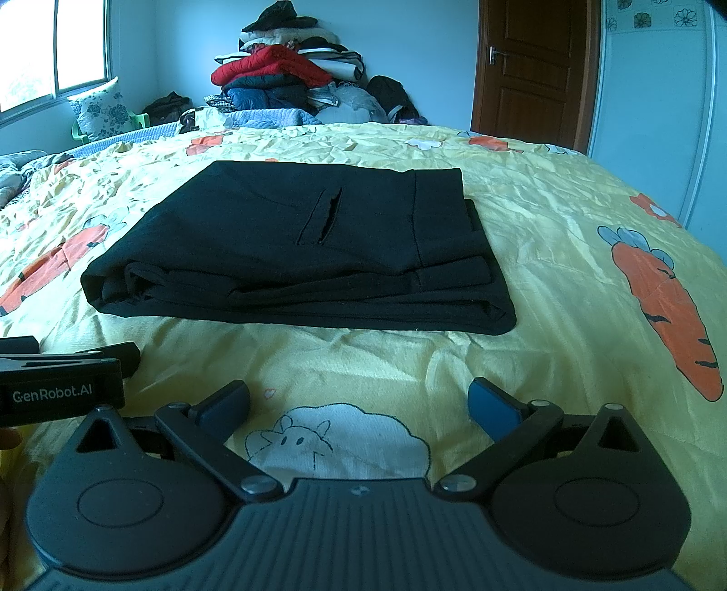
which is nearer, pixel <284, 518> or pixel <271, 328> Should be pixel <284, 518>.
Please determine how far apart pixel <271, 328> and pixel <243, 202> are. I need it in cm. It's about 12.5 cm.
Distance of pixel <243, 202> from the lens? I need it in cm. Close to 24.5 cm.
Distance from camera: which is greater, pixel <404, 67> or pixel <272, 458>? Probably pixel <404, 67>.
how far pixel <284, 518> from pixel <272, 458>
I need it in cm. They're about 7.9 cm apart.
